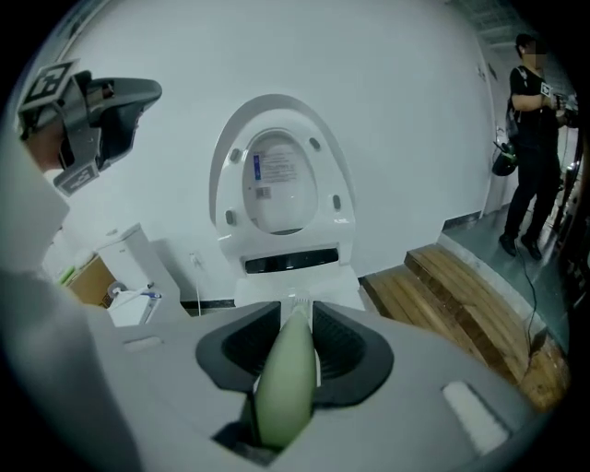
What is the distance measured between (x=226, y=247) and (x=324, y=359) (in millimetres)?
357

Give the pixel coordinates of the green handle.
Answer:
(284, 388)

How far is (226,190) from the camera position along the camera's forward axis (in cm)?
34.4

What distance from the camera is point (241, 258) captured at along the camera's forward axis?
1.267ft

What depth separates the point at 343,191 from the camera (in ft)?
1.171

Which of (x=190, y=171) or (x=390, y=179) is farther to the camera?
(x=390, y=179)

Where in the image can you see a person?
[535,139]

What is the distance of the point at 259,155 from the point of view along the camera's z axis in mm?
386

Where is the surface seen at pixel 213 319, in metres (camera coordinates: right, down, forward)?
(-0.048, 0.049, 0.064)

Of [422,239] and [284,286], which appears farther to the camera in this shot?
[422,239]

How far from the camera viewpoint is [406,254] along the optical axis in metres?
0.792

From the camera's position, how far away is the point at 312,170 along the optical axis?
1.193 feet

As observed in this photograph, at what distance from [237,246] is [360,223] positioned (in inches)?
21.34

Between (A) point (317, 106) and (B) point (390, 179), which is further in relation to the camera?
(B) point (390, 179)

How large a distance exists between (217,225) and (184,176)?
29.5 centimetres

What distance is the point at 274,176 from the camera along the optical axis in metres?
0.410

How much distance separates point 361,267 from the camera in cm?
76.6

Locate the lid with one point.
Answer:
(281, 176)

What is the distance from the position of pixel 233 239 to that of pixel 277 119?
0.376 m

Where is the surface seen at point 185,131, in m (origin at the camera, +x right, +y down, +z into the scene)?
(-0.400, -0.363, 0.347)
